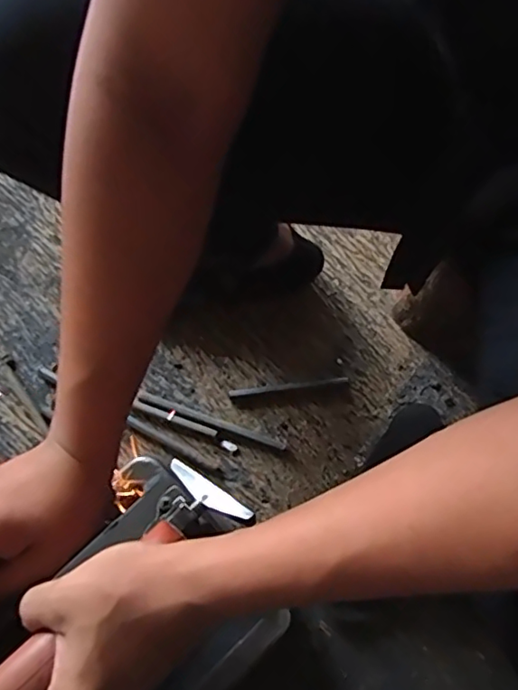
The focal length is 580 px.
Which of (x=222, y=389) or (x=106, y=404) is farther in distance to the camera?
(x=222, y=389)

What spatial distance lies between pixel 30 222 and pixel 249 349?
33.4 centimetres

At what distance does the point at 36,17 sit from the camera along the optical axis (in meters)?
0.36

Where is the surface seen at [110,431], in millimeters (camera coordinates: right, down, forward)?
(-93, 57, 369)

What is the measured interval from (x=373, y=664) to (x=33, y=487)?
0.50 meters

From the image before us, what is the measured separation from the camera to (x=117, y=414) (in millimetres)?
368

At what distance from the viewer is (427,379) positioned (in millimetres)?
731

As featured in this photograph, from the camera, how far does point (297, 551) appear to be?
25.7 cm

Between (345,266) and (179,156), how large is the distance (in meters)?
0.50

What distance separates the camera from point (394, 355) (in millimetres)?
743

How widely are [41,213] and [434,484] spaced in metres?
0.70

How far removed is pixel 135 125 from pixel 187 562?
8.43 inches

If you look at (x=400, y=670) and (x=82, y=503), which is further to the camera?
(x=400, y=670)

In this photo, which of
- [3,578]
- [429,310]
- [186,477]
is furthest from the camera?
[429,310]

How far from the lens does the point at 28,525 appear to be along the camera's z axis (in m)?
0.34

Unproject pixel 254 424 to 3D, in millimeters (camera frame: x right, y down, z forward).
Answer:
(-4, 104, 720)

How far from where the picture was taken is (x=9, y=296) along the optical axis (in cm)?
76.3

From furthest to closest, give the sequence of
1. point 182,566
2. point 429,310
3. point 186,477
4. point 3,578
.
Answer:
1. point 429,310
2. point 186,477
3. point 3,578
4. point 182,566

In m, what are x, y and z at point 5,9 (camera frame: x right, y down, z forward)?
(-0.141, -0.187, 0.347)

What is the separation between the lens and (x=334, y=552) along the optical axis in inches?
9.78

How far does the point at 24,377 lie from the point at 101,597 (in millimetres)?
507

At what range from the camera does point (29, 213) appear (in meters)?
0.79

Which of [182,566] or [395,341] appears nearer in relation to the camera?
[182,566]
